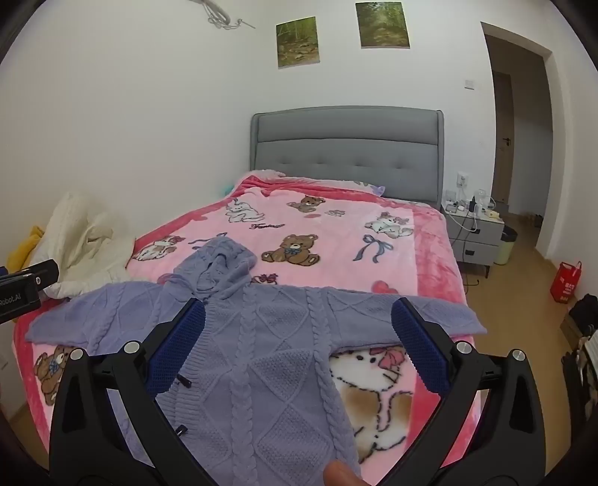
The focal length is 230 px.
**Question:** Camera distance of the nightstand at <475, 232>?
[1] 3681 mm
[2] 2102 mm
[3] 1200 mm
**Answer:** [3]

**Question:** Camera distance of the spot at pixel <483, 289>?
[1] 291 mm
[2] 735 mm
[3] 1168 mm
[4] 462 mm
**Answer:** [3]

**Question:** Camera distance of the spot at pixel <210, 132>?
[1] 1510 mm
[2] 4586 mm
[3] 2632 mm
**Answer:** [1]

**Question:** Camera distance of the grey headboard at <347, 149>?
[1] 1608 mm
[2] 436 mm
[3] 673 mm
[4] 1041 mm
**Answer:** [1]

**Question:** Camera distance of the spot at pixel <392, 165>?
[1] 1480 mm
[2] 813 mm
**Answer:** [1]

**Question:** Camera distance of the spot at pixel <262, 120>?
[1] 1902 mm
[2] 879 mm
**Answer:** [1]

